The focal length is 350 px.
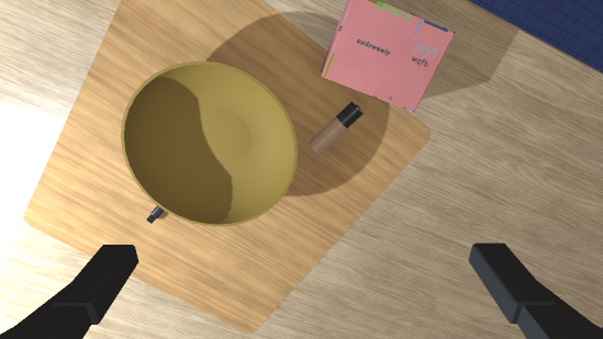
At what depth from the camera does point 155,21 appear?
0.350 metres

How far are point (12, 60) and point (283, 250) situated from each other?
364 millimetres

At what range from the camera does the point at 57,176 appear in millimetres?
416

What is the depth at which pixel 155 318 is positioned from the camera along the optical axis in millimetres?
507

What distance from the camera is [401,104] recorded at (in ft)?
1.134

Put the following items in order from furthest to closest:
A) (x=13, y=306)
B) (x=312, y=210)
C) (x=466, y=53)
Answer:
1. (x=13, y=306)
2. (x=312, y=210)
3. (x=466, y=53)

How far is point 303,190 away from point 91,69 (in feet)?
0.860

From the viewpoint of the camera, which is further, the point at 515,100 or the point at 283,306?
the point at 283,306

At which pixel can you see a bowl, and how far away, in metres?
[209,144], 0.396 metres

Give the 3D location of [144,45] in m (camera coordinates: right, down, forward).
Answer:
(-0.159, -0.126, 0.359)

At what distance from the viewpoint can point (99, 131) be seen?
39.5 centimetres

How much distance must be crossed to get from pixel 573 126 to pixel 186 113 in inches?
16.86

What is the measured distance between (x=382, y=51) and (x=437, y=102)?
99 millimetres

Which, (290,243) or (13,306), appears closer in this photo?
(290,243)

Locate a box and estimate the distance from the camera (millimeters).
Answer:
(384, 51), 326 millimeters

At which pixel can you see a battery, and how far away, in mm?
(335, 127), 375 mm

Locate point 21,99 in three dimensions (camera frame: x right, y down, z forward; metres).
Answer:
(-0.302, -0.076, 0.381)

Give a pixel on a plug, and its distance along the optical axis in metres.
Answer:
(155,214), 0.423 metres

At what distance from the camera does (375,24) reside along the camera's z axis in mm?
317

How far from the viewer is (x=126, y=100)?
38.1 cm

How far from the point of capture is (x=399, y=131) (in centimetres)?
39.5
